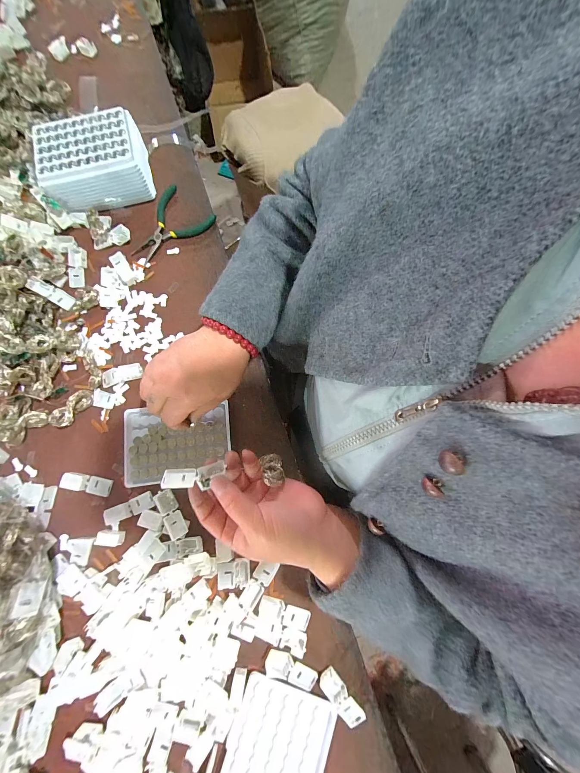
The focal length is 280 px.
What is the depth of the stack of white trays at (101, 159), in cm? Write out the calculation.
Edge pixels: (35, 176), (148, 152)
Actual size parallel to the image plane ≈ 16.0 cm
Size in pixels = sqrt((148 - 35)^2 + (176 - 152)^2) = 116 px
Depth = focal length * actual size / size in pixels = 280 * 16.0 / 116 = 38.6 cm
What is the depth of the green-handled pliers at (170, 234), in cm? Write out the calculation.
Edge pixels: (134, 255), (216, 216)
Actual size parallel to the image plane ≈ 12.9 cm
Size in pixels = sqrt((216 - 134)^2 + (255 - 216)^2) = 91 px
Depth = focal length * actual size / size in pixels = 280 * 12.9 / 91 = 39.7 cm
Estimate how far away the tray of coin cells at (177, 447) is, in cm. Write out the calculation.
Edge pixels: (123, 445), (231, 445)
Actual size parallel to the image plane ≈ 13.2 cm
Size in pixels = 231 - 123 = 108 px
Depth = focal length * actual size / size in pixels = 280 * 13.2 / 108 = 34.2 cm
